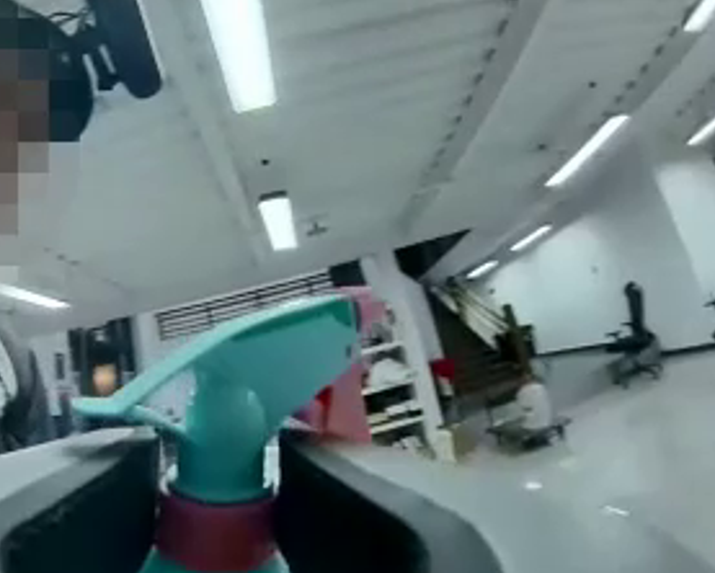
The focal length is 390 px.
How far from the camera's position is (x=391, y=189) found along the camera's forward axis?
13.194ft

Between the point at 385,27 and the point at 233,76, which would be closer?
the point at 233,76

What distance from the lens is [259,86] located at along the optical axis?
1.464 metres

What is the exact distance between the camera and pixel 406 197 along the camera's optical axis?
170.25 inches

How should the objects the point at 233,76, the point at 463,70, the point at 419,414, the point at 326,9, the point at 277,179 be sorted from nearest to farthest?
the point at 233,76
the point at 326,9
the point at 463,70
the point at 277,179
the point at 419,414

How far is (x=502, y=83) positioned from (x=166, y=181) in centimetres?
241.6

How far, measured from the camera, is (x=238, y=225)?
3.591 meters

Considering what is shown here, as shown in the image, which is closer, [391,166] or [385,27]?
[385,27]

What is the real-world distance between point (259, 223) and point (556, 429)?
359.1 centimetres

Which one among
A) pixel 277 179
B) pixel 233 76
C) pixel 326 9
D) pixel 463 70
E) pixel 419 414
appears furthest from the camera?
pixel 419 414

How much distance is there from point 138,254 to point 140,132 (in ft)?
6.144

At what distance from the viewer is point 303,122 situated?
96.26 inches

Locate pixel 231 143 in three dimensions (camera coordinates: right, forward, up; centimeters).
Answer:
(-79.4, 236.2, 94.9)

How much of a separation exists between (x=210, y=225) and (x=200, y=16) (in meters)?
2.232

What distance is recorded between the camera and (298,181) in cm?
321.2

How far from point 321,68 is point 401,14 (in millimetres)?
524

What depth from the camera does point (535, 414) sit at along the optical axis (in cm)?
403.9

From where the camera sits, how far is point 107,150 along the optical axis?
1.926 metres

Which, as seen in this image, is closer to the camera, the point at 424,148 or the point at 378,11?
the point at 378,11

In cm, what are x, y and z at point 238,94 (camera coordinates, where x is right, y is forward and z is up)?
(-45.8, 145.7, 80.8)

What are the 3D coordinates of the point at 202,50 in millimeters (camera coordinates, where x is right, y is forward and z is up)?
(-676, 1555, 1139)

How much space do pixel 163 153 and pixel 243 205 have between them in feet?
2.711

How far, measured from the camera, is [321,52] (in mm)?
1905
